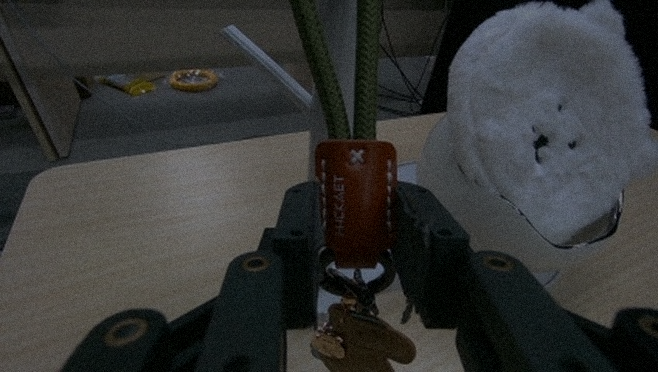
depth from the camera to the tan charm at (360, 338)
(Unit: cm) 9.5 centimeters
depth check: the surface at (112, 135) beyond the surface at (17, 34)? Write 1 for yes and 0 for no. 1
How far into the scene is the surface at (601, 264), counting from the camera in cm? 28.3 centimeters
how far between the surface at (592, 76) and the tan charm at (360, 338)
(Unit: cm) 21.4 centimeters
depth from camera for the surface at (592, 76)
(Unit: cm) 20.2 centimeters
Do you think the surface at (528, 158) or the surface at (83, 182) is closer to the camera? the surface at (528, 158)
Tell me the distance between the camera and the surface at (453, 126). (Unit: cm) 19.4 centimeters
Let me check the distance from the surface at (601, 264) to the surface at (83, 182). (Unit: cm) 45.9 centimeters
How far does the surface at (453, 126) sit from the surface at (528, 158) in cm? 4.8 centimeters
